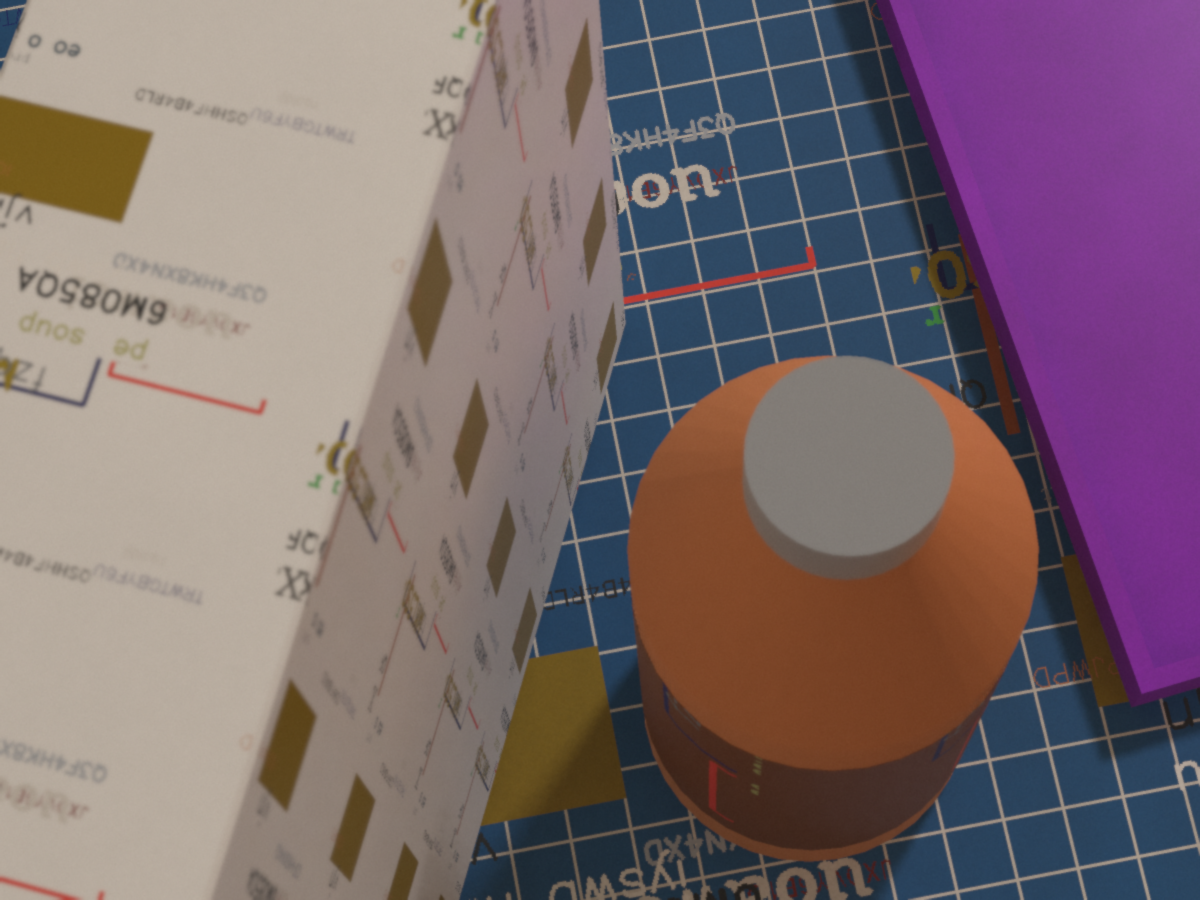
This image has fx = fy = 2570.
Judging by eye, the spot at pixel (1148,670) is 510 mm from the camera.
The bottle located at (824,600) lies at roughly 384 mm from the camera.
Comparing the spot at pixel (592,289) and the spot at pixel (164,147), the more distant object is the spot at pixel (592,289).
Of the spot at pixel (769,848) and the spot at pixel (72,674), the one sitting further away is the spot at pixel (769,848).
Relative to the camera, the spot at pixel (654,346) sits at a depth of 548 mm.
From the lens, the spot at pixel (168,435) is about 313 mm away.
The straight-line distance between the spot at pixel (592,289) and the bottle located at (824,600) is 120 mm.
